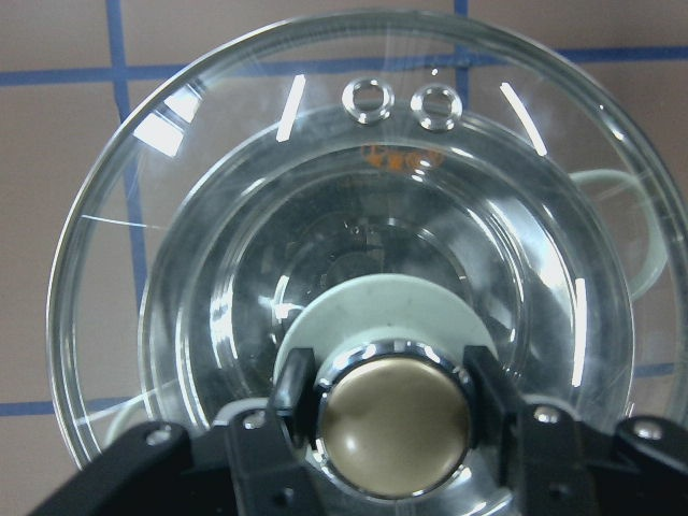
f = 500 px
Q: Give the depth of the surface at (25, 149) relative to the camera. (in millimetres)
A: 353 millimetres.
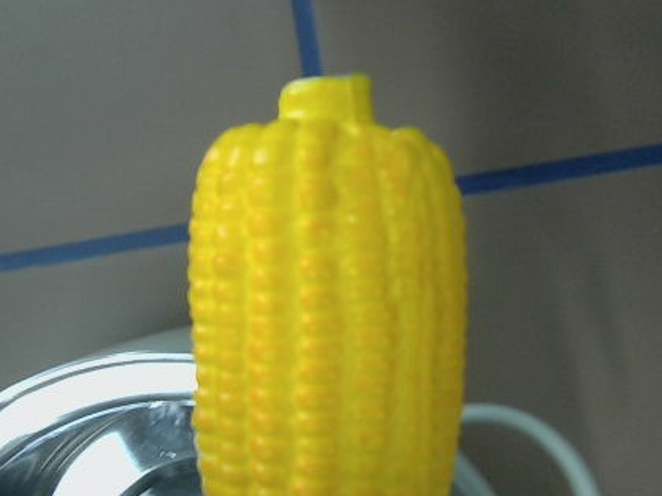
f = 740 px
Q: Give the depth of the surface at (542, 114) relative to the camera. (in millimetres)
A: 373 millimetres.
